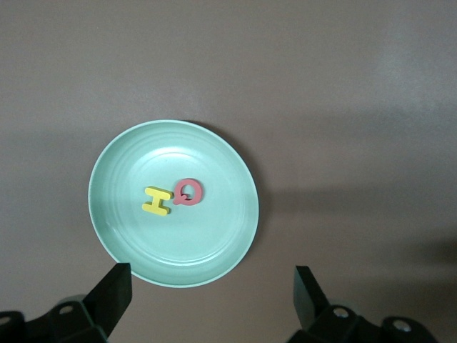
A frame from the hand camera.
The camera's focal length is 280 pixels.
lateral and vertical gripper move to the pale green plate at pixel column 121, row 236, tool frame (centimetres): 12.6 left, 3.0 down
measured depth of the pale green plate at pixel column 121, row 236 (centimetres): 34.3
